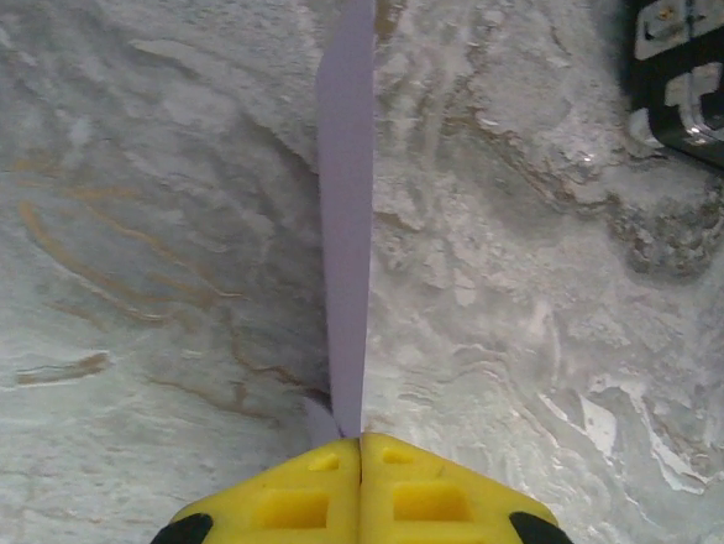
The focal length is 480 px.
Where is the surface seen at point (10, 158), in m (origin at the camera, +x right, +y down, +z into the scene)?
(-0.101, -0.032, 0.136)

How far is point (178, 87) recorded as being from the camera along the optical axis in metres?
0.157

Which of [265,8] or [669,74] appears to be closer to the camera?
[265,8]

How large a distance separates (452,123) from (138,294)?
142 mm

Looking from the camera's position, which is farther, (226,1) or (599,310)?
(599,310)

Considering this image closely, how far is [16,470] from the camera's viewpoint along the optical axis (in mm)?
134

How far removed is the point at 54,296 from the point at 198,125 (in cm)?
6.9

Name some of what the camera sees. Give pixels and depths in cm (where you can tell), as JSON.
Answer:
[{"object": "bench", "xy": [106, 229], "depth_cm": 14.6}, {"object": "black case", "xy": [687, 67], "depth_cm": 22.0}, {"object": "pale lilac paper", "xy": [349, 229]}]

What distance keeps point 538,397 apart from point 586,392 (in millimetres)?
33

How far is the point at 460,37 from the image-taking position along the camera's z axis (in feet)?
0.693

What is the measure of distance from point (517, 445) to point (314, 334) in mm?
113

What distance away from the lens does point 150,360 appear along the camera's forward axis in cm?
15.1

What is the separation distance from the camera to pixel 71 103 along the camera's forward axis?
0.143 metres

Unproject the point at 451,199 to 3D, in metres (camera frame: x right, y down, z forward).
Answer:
(0.038, -0.031, 0.206)

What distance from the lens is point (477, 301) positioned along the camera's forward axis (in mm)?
211

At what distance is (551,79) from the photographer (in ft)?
0.776

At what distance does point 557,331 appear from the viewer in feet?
0.763

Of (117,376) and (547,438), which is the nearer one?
(117,376)
